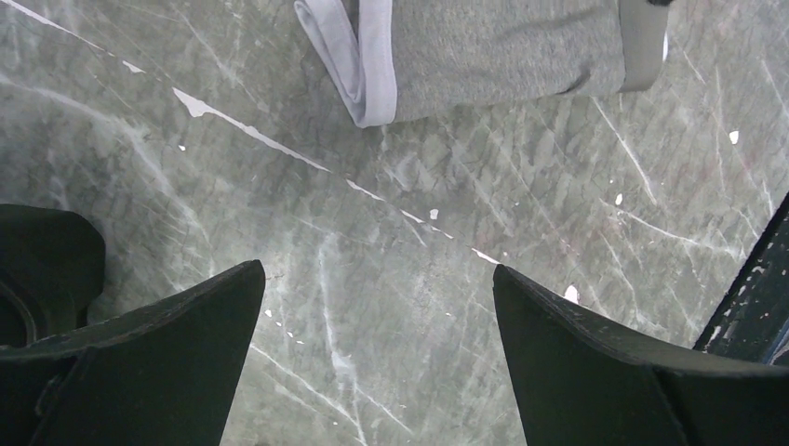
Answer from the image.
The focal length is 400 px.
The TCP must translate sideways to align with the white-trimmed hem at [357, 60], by 0.017m left.
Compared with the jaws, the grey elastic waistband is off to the right.
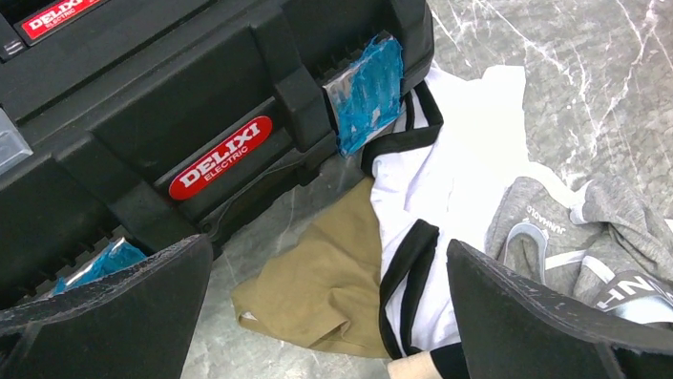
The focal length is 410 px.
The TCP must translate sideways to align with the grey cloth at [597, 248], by 0.225m right.
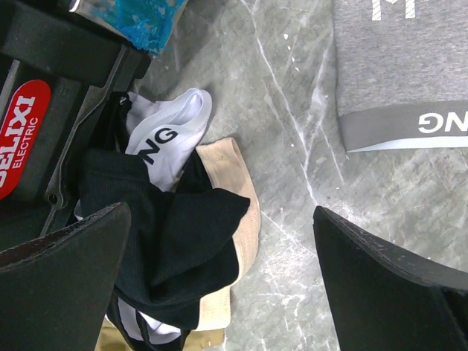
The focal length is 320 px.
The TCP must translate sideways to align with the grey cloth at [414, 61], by 0.157m right.
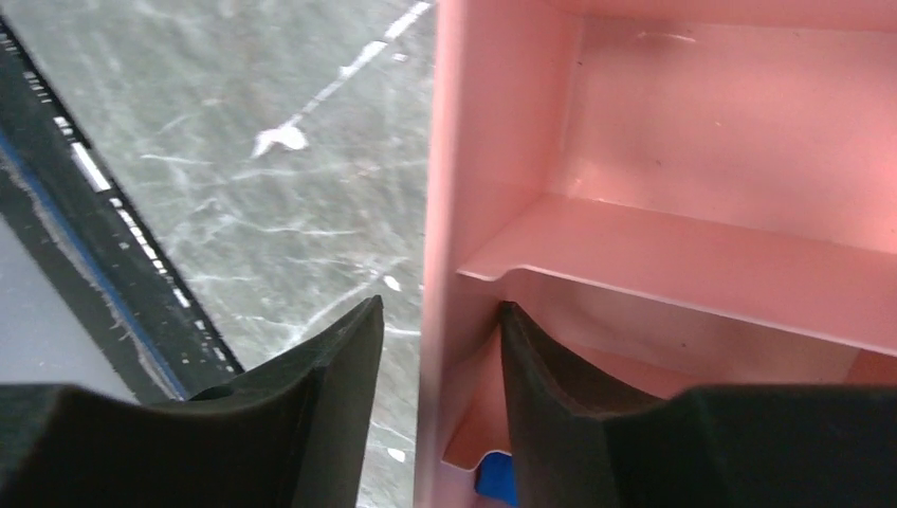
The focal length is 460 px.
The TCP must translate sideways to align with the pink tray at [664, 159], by 0.074m right.
